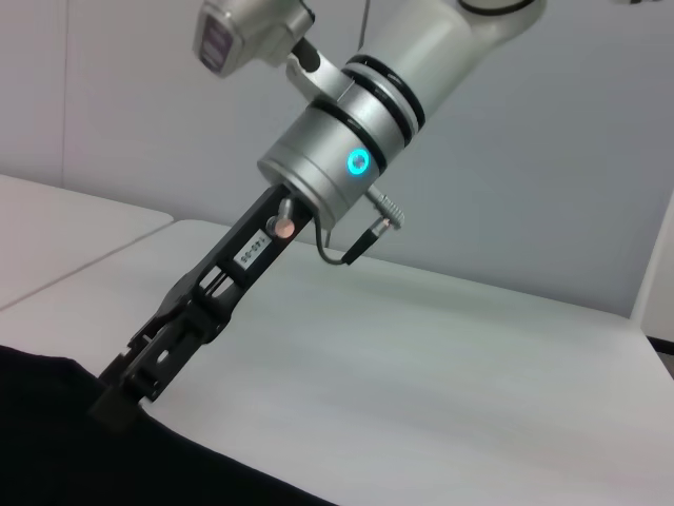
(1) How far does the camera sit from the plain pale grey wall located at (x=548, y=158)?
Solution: About 758 mm.
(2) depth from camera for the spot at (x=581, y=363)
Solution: 623 mm or so.
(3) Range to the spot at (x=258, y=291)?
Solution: Depth: 660 mm.
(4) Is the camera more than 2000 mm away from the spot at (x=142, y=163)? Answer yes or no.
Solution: No
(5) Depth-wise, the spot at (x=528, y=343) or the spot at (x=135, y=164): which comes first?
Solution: That's the spot at (x=528, y=343).
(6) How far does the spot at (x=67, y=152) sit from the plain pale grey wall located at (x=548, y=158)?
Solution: roughly 621 mm
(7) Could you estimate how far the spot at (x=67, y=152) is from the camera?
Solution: Around 874 mm.
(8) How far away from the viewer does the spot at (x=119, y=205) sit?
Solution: Depth: 849 mm.
